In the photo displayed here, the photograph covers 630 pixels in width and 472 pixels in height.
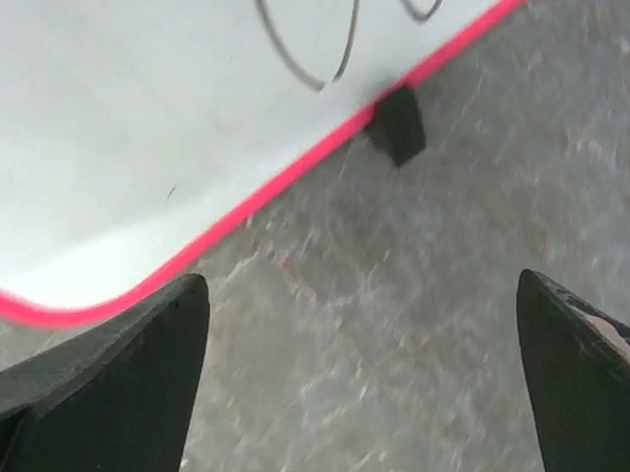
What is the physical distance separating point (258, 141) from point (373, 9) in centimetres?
4.7

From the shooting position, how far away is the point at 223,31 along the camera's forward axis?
14.1cm

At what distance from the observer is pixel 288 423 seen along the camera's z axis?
0.24 meters

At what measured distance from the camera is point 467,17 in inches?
6.92

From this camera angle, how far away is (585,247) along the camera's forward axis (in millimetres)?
231

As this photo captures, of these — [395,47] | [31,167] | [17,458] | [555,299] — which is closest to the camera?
[17,458]

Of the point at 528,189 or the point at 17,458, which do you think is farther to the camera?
the point at 528,189

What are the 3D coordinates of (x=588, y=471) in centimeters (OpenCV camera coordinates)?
(4.5, 3.9, 9.8)

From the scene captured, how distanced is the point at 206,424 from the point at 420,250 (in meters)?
0.10

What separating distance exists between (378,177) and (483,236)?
0.05 meters

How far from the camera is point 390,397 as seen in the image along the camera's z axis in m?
0.24

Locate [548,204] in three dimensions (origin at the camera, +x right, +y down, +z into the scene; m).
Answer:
(0.089, -0.012, 0.225)

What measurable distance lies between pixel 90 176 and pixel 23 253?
0.03 meters

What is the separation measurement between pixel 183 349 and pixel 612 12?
18.7cm

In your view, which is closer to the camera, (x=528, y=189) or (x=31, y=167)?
(x=31, y=167)

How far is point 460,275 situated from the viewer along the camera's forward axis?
0.23 meters

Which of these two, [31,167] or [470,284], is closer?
[31,167]

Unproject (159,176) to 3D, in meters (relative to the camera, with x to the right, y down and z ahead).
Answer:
(-0.040, -0.016, 0.162)

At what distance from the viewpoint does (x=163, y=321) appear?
0.395 ft

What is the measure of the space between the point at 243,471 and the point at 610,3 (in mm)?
221

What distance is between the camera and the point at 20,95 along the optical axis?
129 millimetres

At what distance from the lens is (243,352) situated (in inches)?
8.95

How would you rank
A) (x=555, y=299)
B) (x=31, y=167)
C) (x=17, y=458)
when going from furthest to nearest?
1. (x=31, y=167)
2. (x=555, y=299)
3. (x=17, y=458)
